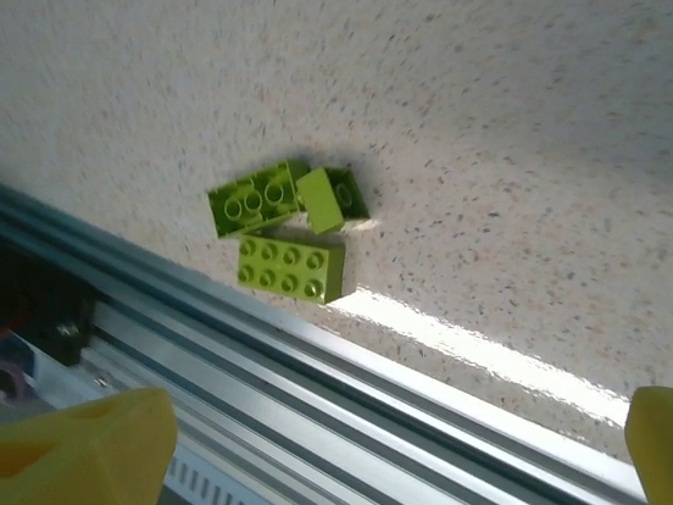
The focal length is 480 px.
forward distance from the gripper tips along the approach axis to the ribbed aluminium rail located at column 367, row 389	14.8 centimeters.
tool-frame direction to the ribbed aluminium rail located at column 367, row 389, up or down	Down.
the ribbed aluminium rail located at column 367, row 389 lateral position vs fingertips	Left by 1.7 centimeters.
